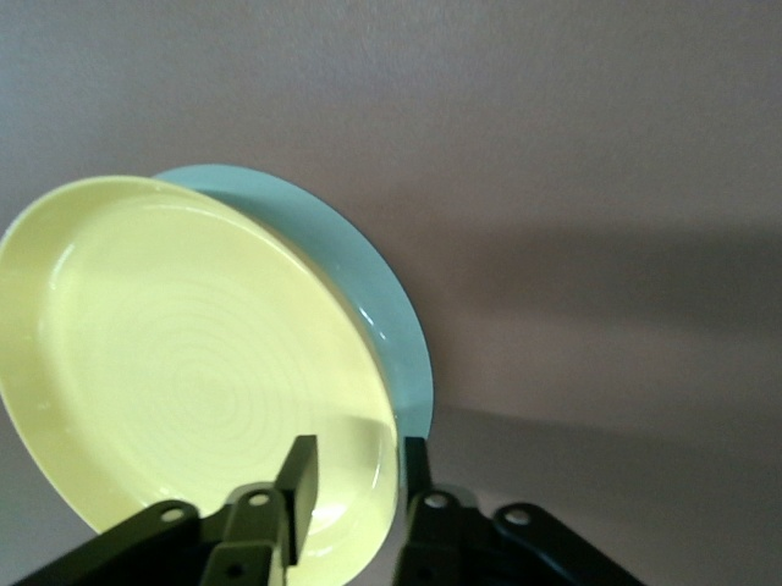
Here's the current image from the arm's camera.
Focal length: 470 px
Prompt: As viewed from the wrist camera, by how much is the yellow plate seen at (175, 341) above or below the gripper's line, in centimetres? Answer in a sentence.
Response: On the wrist cam picture, the yellow plate seen at (175, 341) is away from where the fingers aim, vertically, by 3.6 cm up.

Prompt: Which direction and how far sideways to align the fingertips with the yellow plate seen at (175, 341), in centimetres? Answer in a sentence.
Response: Measured left/right from the fingertips, the yellow plate seen at (175, 341) sits 8.1 cm left.

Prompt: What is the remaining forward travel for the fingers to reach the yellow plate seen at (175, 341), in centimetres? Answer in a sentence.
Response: The forward offset of the yellow plate seen at (175, 341) from the gripper's fingertips along the approach axis is 4.0 cm.

